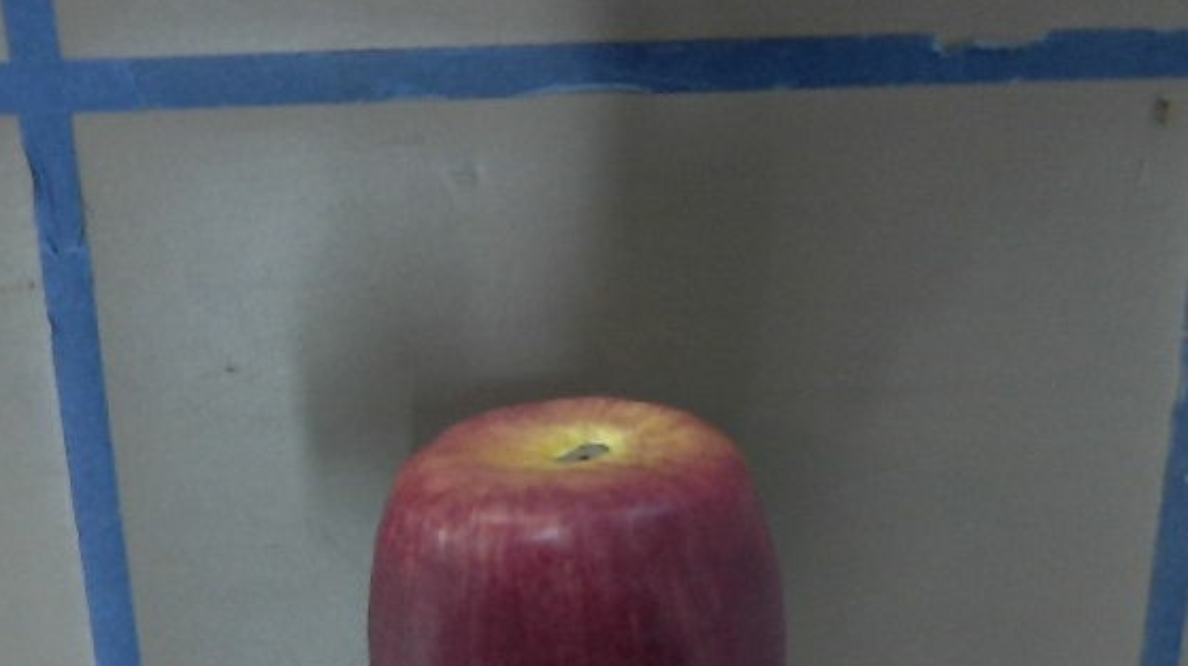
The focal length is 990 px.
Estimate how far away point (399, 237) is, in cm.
20.0
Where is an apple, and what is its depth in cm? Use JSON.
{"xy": [580, 626], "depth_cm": 14.9}
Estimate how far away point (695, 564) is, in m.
0.15
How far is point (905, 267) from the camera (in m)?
0.21
